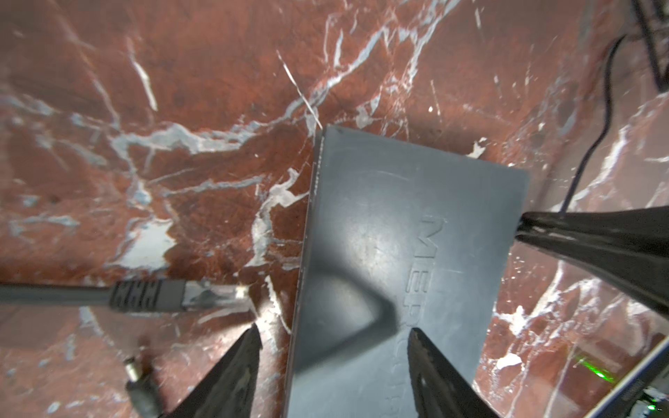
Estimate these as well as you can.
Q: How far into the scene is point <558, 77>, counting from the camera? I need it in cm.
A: Depth: 13.7 centimetres.
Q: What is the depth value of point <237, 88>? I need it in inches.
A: Looks like 3.4 inches.
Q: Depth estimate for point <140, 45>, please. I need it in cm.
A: I'd estimate 7.5 centimetres.
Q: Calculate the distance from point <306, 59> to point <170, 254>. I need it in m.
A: About 0.087 metres, straight-line.
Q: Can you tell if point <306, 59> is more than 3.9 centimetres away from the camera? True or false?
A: True
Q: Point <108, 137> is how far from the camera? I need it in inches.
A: Around 3.0 inches.
